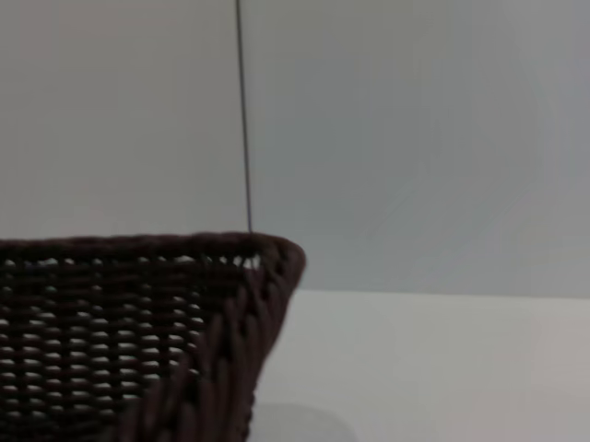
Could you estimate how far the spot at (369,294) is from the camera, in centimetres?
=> about 46.0 centimetres
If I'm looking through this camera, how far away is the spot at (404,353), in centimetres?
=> about 33.8 centimetres
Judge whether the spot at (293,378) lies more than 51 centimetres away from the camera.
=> no
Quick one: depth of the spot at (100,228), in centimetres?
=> about 54.2 centimetres
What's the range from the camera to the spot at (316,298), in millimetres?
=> about 452 millimetres
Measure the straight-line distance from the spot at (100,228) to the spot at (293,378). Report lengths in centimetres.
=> about 31.2 centimetres
